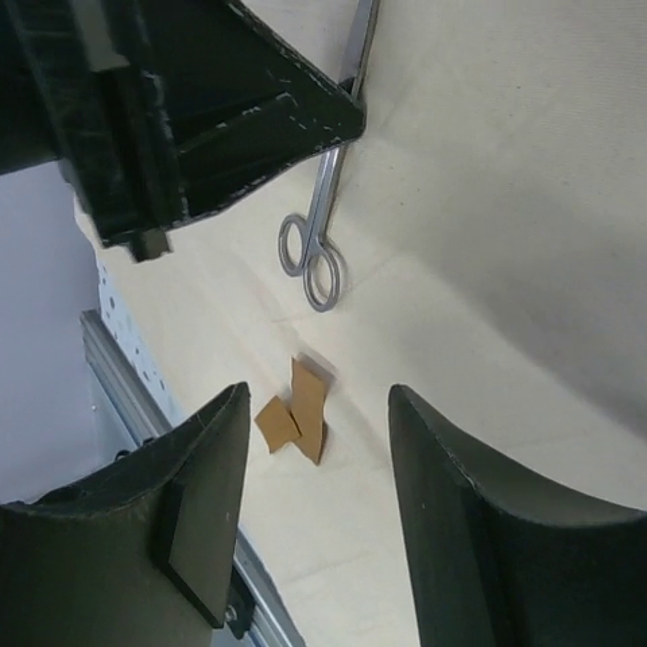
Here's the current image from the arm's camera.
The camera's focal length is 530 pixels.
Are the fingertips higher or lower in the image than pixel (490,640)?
Higher.
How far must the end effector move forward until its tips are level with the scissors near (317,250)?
0.091m.
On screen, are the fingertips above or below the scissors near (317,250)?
Below.
